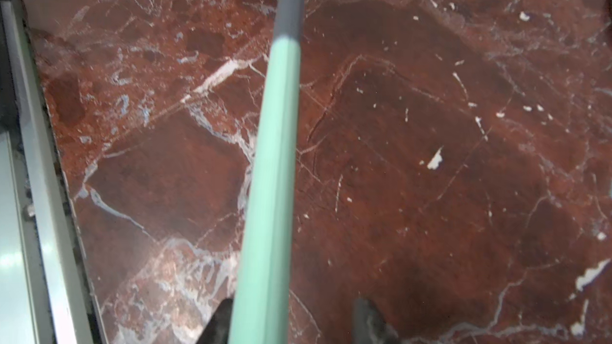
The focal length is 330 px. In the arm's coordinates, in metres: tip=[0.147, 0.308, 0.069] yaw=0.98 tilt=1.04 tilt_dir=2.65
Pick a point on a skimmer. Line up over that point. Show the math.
Skimmer: at (267, 160)
Going straight down, the gripper lands at: (316, 326)
Error right in the image ≈ -0.002 m
Error up in the image ≈ 0.028 m
Image right, in the arm's axes = (cos(yaw), sin(yaw)) = (cos(0.98), sin(0.98)) = (0.557, 0.830)
Image up, in the arm's axes = (-sin(yaw), cos(yaw)) = (-0.830, 0.557)
Move = error right × image right + error up × image up = -0.002 × (0.557, 0.830) + 0.028 × (-0.830, 0.557) = (-0.024, 0.014) m
Target = tip + move = (0.147, 0.308) + (-0.024, 0.014) = (0.123, 0.322) m
Distance to move = √((-0.024)² + 0.014²) = 0.028 m
Lined up before the move (within 0.02 m)? 0.028 ≥ 0.02, so no
